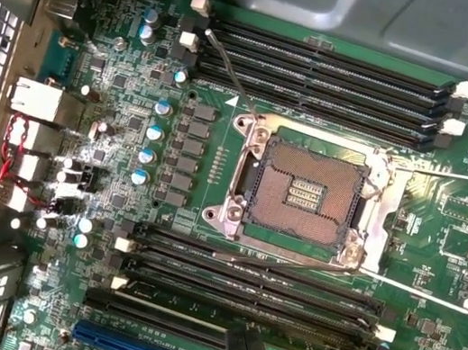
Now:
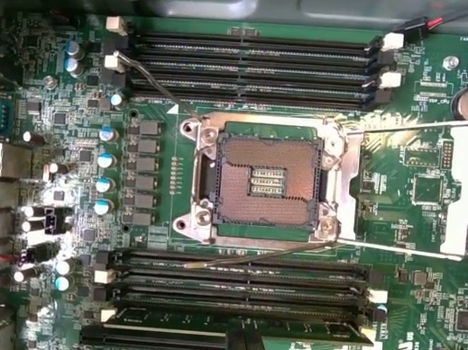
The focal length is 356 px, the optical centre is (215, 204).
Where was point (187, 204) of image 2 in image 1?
[221, 196]
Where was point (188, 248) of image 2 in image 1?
[210, 239]
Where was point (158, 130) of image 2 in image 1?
[212, 117]
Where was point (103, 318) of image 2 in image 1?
[113, 285]
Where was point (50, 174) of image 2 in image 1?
[97, 132]
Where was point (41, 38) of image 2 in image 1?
out of view
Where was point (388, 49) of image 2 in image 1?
[458, 96]
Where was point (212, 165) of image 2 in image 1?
[255, 164]
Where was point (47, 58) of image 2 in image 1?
[122, 20]
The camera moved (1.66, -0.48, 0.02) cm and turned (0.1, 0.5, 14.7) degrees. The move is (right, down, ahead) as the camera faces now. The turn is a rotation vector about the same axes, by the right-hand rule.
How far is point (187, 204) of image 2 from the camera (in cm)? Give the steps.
Match in image 1: (221, 196)
Lens distortion: small
Corrected for the turn = (221, 196) rotated by (-0.1, -0.5, -14.7) degrees = (216, 196)
Shift in x = 216 - 187 = 29 px
Pixels from centre = 216 - 215 = 1 px
Depth = (focal length · move right - pixels from centre · move ahead) / shift = (356 · 1.66 - 1 · 0.02) / 29 = (590.96 - 0.02) / 29 = 590.94 / 29 = 20.4 cm
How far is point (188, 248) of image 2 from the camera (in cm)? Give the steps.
Match in image 1: (210, 239)
Lens distortion: small
Corrected for the turn = (210, 239) rotated by (-0.1, -0.5, -14.7) degrees = (216, 240)
Shift in x = 216 - 188 = 28 px
Pixels from centre = 216 - 215 = 1 px
Depth = (focal length · move right - pixels from centre · move ahead) / shift = (356 · 1.66 - 1 · 0.02) / 28 = (590.96 - 0.02) / 28 = 590.94 / 28 = 21.1 cm
